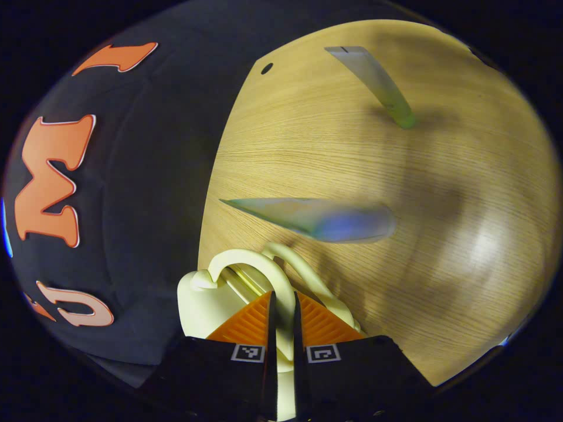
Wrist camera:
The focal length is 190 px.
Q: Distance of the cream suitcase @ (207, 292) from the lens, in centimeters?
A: 18.7
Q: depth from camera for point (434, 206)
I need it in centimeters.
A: 13.8
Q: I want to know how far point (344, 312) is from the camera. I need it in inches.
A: 6.1
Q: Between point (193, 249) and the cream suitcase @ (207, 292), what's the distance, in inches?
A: 19.3
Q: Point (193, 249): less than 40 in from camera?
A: yes
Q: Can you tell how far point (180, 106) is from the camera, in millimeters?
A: 362
